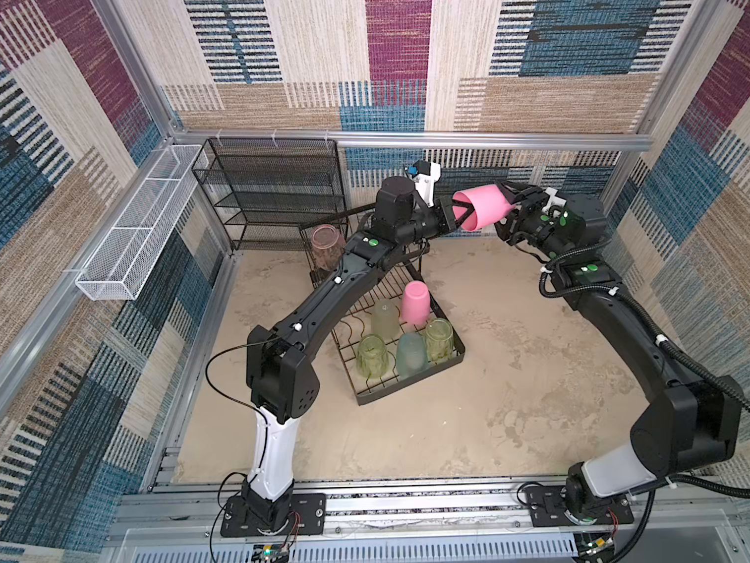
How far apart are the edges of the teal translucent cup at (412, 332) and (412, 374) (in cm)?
11.3
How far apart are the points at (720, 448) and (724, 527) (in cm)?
47.2
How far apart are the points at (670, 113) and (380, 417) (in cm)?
99.9
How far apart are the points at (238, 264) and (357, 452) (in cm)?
71.1
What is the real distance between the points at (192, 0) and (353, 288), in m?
0.676
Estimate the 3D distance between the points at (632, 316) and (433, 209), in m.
0.363
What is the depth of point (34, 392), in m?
0.592
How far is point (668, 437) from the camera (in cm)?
43.9
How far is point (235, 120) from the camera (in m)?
0.943
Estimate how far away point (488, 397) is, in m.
0.904
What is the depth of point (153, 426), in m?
0.882
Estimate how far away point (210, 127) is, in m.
0.950
